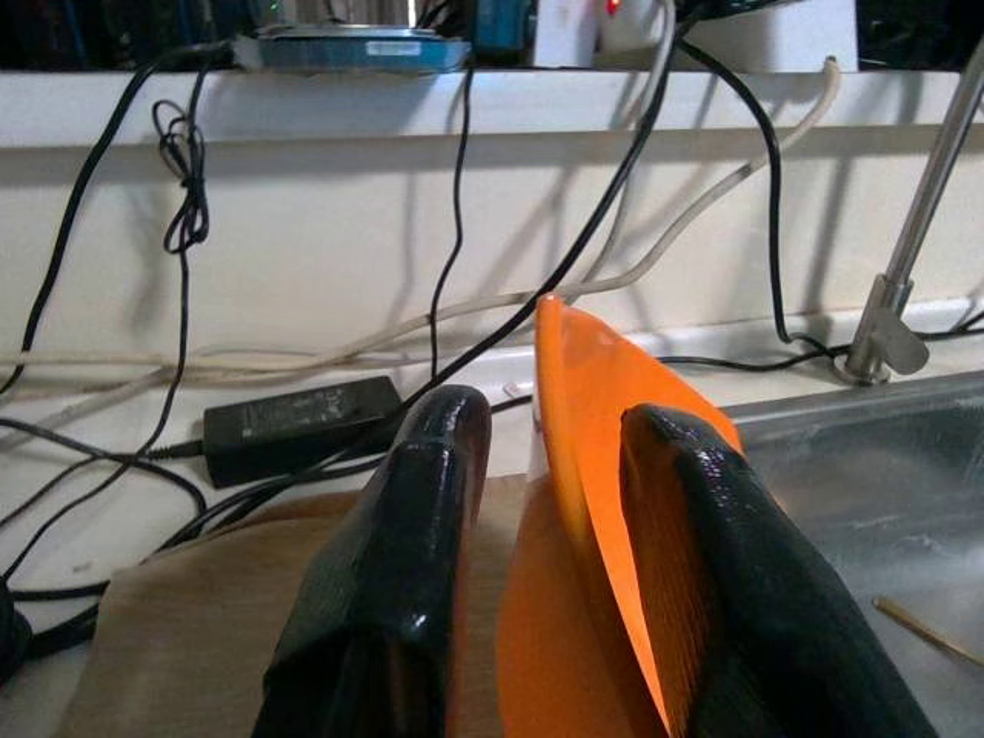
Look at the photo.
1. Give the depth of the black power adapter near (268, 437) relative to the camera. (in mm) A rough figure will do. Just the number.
410
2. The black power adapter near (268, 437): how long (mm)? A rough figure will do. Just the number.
122
